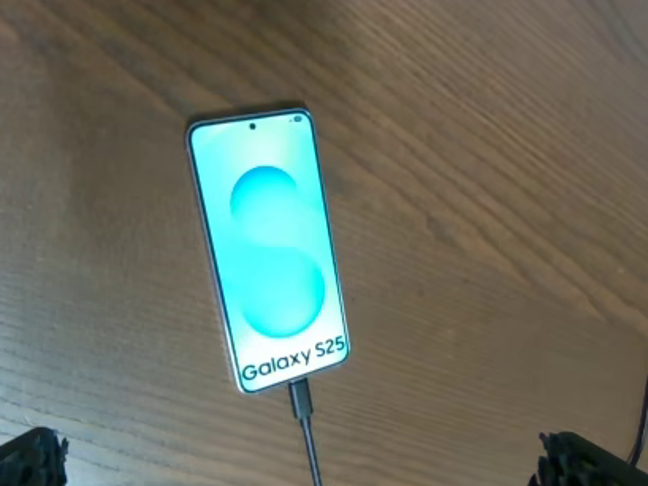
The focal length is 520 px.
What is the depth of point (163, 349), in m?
0.265
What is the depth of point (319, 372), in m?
0.307
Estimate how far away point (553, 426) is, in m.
0.406
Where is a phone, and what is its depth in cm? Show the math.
Position in the image: (255, 167)
Opposite edges: (247, 116), (291, 379)
Size in pixels = √((291 − 247)² + (379 − 116)²) = 267 px
Physical size ≈ 14.3 cm
Depth = focal length × physical size ÷ size in pixels = 520 × 14.3 ÷ 267 = 27.9 cm
